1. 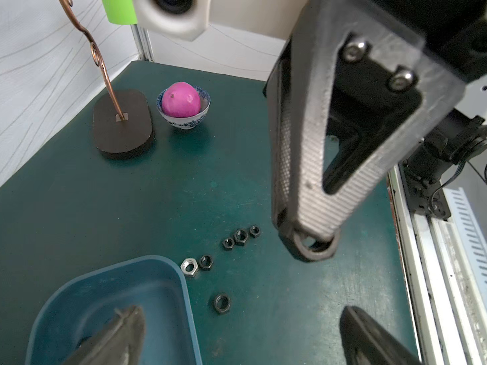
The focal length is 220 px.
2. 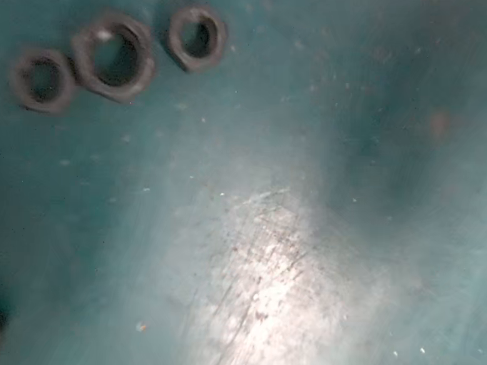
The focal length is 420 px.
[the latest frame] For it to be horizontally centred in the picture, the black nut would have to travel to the right.
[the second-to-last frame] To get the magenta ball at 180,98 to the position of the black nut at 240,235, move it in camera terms 0.12 m right, 0.24 m down and 0.08 m back.
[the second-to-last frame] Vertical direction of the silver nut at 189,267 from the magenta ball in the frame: down
